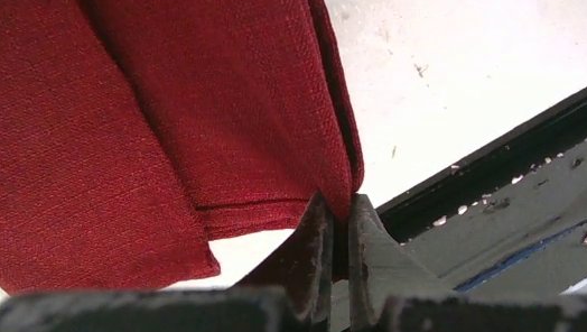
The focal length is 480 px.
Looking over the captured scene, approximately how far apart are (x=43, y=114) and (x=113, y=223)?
4.9 centimetres

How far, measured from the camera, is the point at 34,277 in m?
0.202

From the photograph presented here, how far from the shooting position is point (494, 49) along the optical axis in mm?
199

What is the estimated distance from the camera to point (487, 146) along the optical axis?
23.4cm

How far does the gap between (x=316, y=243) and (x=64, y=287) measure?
148 millimetres

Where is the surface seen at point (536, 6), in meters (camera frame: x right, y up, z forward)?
(0.104, 0.068, 0.192)

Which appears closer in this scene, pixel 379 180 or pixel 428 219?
pixel 379 180

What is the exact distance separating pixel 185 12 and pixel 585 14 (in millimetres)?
172

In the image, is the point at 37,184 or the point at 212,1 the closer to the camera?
the point at 212,1

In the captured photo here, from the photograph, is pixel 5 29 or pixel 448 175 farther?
pixel 448 175

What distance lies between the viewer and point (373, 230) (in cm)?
10.7

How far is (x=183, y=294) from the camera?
3.6cm

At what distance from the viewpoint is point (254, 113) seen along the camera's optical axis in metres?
0.171

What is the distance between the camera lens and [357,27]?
0.595ft

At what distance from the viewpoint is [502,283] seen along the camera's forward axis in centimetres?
28.4

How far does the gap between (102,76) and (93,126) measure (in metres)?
0.019

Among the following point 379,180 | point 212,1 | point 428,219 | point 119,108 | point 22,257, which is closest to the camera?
point 212,1

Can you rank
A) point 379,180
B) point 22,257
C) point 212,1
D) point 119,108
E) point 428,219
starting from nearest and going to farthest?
point 212,1, point 119,108, point 22,257, point 379,180, point 428,219

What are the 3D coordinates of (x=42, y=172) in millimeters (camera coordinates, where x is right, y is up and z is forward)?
(-88, -2, 182)

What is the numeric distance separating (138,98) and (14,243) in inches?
2.87

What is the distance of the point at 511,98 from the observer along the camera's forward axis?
21.6cm

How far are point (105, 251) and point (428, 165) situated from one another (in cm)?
14.5

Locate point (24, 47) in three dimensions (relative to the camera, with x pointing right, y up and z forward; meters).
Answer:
(-0.084, 0.037, 0.160)
